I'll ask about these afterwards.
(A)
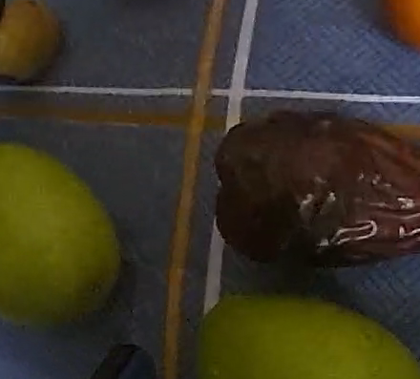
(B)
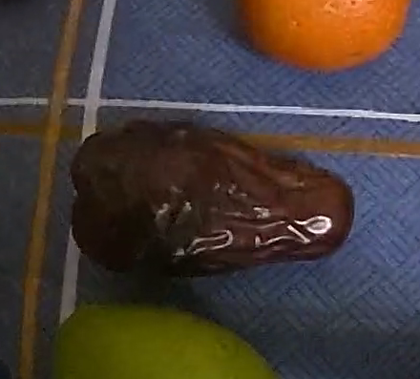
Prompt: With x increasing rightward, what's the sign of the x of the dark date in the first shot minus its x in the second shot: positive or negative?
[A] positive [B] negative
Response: A

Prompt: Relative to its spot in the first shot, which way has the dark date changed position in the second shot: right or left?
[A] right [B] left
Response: B

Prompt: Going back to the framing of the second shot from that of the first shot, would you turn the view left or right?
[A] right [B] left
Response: A

